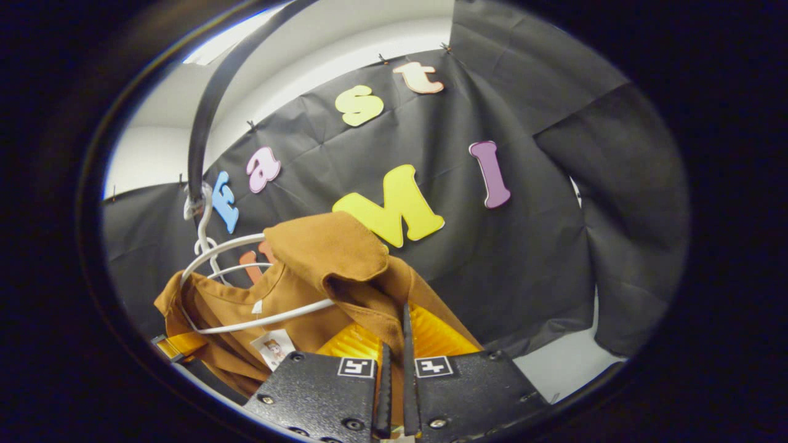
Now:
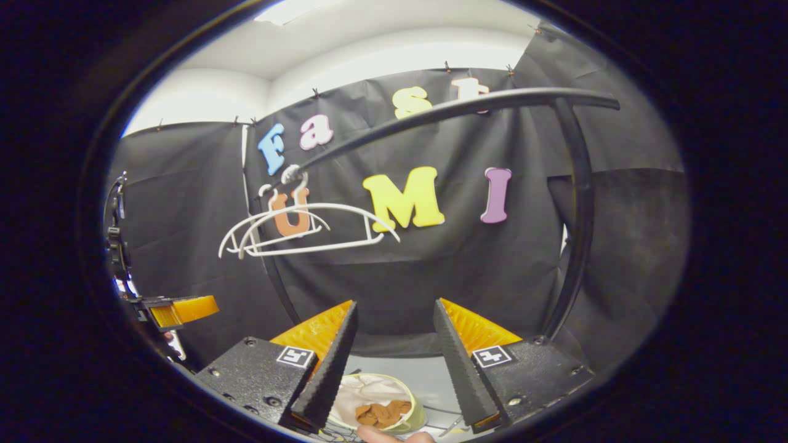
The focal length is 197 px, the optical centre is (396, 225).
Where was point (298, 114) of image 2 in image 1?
[240, 154]
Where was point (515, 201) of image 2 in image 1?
[512, 173]
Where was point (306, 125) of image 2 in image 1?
[251, 165]
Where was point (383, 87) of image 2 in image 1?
[321, 97]
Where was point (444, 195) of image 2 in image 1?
[433, 193]
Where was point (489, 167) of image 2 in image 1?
[470, 144]
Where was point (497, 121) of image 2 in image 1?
[456, 95]
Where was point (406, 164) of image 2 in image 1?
[376, 171]
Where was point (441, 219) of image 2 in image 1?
[440, 222]
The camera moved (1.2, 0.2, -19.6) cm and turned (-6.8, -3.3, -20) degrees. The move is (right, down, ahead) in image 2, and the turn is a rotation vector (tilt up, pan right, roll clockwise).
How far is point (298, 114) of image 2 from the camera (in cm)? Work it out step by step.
In image 1: (240, 154)
Lens distortion: too large to triangulate
Depth ≈ 88.2 cm
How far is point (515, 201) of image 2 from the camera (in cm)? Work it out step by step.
In image 1: (512, 173)
Lens distortion: too large to triangulate
Depth ≈ 85.1 cm
